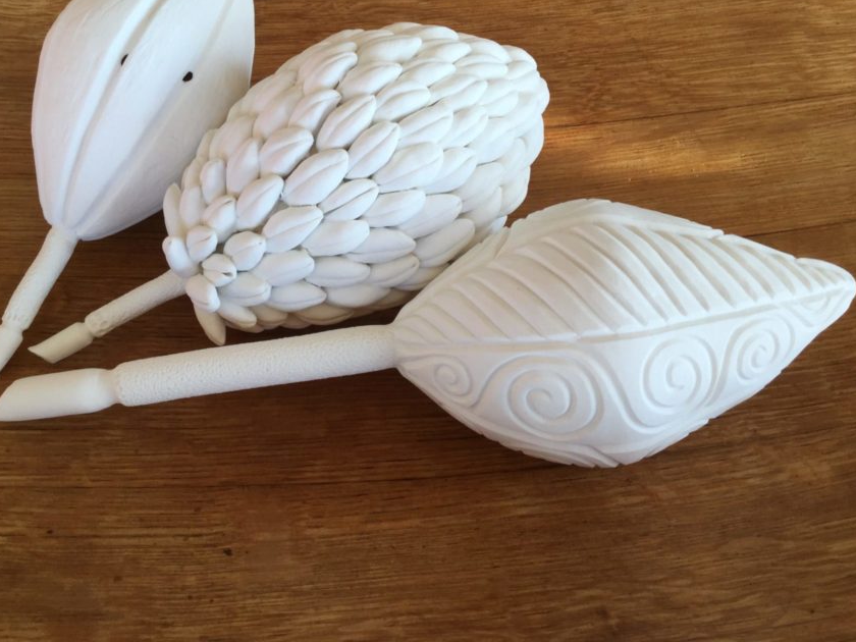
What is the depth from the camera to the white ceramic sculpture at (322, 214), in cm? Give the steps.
Edge pixels: (51, 362), (473, 37)
Physical size across the line of sight ≈ 25.7 cm
Size in pixels = √((473 − 51)² + (362 − 37)²) = 533 px
Focal length ≈ 930 px
Distance = focal length × physical size / size in pixels = 930 × 25.7 / 533 = 44.8 cm
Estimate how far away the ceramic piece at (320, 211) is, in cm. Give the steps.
Edge pixels: (46, 361), (473, 35)
Physical size across the line of sight ≈ 26.0 cm
Size in pixels = √((473 − 46)² + (361 − 35)²) = 537 px
Distance = focal length × physical size / size in pixels = 930 × 26.0 / 537 = 45.0 cm
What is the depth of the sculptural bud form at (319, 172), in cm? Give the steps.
Edge pixels: (55, 362), (483, 38)
Physical size across the line of sight ≈ 25.9 cm
Size in pixels = √((483 − 55)² + (362 − 38)²) = 537 px
Distance = focal length × physical size / size in pixels = 930 × 25.9 / 537 = 44.9 cm
